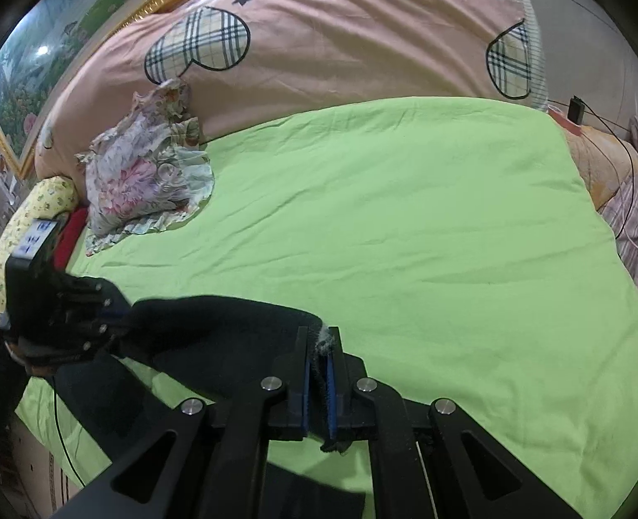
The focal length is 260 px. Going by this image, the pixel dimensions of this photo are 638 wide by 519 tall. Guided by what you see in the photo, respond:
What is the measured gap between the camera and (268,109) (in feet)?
1.26

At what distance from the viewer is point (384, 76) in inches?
13.02

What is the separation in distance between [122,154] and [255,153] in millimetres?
279

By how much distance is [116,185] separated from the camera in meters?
0.38

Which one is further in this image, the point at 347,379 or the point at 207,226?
the point at 207,226

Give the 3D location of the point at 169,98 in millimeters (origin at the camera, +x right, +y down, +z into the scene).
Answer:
(-271, -298, 340)

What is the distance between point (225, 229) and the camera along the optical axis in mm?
335

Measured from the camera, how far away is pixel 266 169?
0.37 m

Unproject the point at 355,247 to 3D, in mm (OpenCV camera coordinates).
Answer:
(36, -12, 254)

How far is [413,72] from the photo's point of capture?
317 millimetres

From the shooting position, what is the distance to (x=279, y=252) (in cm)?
28.0

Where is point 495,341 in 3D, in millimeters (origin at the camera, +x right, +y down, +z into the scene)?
(142, 64, 161)

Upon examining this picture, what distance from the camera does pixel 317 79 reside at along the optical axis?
347mm

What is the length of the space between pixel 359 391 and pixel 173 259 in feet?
1.21

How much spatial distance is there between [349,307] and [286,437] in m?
0.16

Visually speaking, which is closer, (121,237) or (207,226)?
(207,226)

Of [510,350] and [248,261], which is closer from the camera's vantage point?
[510,350]

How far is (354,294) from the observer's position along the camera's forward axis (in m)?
0.23

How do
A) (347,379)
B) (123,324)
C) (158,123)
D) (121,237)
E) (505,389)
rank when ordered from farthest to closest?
(121,237) → (158,123) → (123,324) → (505,389) → (347,379)

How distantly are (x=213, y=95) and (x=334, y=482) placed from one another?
0.55 metres

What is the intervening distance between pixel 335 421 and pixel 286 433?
15 mm

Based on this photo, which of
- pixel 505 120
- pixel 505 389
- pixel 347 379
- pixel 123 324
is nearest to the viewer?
pixel 347 379

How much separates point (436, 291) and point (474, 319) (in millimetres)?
42
